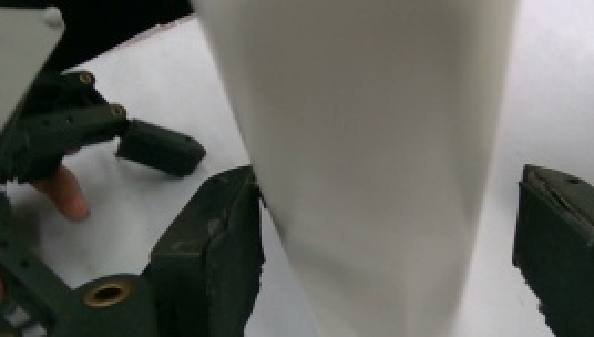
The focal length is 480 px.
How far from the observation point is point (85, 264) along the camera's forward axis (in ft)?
0.832

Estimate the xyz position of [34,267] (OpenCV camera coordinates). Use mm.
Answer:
(-97, 37, 189)

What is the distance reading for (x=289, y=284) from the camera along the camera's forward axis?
0.737ft

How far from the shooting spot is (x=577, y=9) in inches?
11.53

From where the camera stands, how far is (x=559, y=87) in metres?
0.259

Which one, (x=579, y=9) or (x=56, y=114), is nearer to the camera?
(x=56, y=114)

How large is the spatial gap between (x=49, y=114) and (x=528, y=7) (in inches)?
11.25

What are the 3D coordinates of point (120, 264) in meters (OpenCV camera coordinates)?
(-0.087, 0.048, 0.250)

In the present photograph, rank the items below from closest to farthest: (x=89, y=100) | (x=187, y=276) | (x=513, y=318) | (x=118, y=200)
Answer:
(x=187, y=276) → (x=513, y=318) → (x=89, y=100) → (x=118, y=200)

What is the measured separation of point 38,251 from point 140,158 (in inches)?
2.80

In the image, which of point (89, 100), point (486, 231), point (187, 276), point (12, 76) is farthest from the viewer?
point (89, 100)

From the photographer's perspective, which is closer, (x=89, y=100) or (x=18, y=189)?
(x=89, y=100)

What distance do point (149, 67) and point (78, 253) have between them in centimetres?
13.9

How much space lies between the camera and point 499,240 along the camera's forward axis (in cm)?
21.4

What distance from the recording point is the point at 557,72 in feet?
0.873

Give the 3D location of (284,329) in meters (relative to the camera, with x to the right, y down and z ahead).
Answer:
(-0.005, 0.071, 0.212)

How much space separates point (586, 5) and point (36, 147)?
32.4 centimetres

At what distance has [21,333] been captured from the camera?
7.00 inches

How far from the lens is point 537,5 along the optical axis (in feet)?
0.995

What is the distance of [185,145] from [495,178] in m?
0.160

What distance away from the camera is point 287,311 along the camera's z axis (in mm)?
217

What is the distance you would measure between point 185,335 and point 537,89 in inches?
9.92

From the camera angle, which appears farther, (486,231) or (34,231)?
(34,231)
